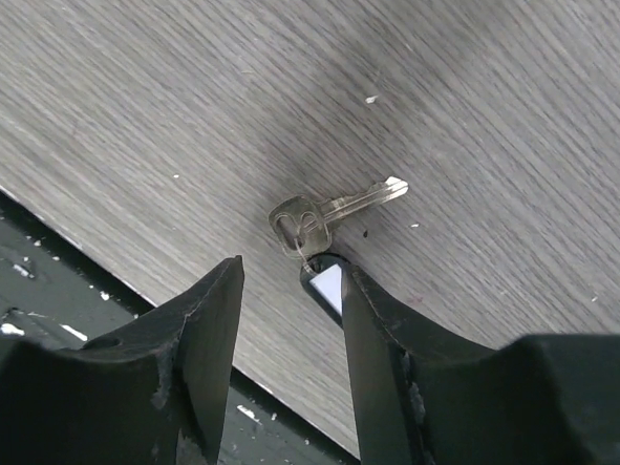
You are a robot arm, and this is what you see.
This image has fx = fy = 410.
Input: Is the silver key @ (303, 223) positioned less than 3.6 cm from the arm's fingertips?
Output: Yes
